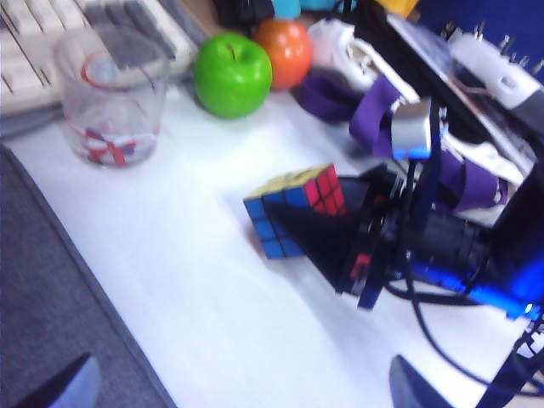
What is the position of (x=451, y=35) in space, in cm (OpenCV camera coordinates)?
(28.9, -28.4, 65.0)

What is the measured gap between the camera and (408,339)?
0.34 m

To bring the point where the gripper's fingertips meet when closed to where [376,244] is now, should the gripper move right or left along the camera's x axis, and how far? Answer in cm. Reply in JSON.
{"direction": "right", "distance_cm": 7.4}

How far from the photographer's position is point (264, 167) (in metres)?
0.39

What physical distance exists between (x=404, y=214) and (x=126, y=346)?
0.652 ft

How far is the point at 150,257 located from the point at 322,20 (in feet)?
1.20

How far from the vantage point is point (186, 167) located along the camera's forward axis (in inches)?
14.19

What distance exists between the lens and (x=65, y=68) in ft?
0.94

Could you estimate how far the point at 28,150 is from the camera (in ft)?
1.03

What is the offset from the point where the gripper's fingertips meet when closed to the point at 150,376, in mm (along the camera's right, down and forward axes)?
(-69, 68, 143)

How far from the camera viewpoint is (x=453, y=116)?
1.531ft

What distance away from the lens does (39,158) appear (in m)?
0.31

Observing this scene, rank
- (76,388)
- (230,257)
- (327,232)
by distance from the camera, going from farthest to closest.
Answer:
(230,257)
(327,232)
(76,388)

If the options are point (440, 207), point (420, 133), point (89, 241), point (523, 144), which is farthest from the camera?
point (523, 144)

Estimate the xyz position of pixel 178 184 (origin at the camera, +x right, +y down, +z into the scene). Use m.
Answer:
(-0.091, -0.019, 0.347)

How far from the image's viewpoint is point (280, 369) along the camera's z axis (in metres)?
0.29

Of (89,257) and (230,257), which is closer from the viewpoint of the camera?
(89,257)

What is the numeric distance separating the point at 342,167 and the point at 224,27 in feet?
0.71

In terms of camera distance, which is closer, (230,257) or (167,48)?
(230,257)

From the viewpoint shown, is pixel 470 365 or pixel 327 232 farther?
pixel 470 365

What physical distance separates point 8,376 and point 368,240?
0.22 metres

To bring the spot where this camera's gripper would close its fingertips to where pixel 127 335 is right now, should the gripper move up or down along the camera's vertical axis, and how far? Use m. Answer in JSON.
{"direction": "down", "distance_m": 0.045}

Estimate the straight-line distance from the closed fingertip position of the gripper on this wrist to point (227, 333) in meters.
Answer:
0.20

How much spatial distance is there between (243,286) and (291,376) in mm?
77

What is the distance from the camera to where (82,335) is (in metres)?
0.24

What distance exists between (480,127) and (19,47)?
489 millimetres

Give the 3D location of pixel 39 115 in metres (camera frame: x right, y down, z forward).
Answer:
(-0.201, -0.075, 0.325)
